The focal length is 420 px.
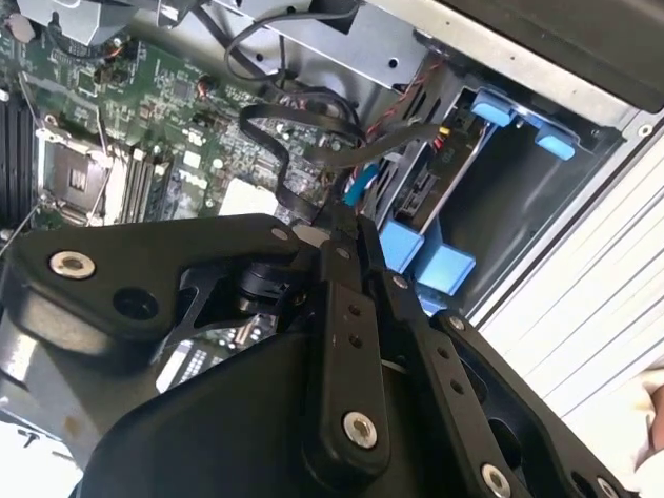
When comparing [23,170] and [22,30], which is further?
[23,170]

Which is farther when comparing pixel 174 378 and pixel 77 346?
pixel 174 378

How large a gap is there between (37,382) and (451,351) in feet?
0.264

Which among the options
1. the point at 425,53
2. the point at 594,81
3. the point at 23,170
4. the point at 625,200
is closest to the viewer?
the point at 594,81

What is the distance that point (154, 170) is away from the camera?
343mm

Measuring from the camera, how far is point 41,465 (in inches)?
13.71

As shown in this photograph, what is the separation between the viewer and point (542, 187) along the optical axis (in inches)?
8.61

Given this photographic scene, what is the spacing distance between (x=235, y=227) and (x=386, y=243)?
0.417 feet

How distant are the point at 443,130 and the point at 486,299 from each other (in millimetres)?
93

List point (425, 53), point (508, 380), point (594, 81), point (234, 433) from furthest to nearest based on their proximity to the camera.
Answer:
point (425, 53) → point (594, 81) → point (508, 380) → point (234, 433)

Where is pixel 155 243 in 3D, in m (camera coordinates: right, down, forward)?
(-0.036, -0.001, 0.084)

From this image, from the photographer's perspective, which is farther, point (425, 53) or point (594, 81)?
point (425, 53)

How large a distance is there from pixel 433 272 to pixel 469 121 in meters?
0.081

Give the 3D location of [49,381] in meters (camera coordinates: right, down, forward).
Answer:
(-0.044, 0.021, 0.065)

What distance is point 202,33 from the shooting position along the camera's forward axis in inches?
12.33

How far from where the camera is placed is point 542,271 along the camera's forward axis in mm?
396

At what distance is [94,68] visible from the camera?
0.322 meters

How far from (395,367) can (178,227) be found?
0.188 ft

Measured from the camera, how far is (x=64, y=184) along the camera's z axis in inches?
15.00

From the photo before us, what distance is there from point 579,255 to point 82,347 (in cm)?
41.6

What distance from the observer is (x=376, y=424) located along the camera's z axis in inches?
2.60

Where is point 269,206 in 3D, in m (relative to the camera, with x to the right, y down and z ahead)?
(-0.054, -0.037, 0.363)

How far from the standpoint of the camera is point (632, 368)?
443mm
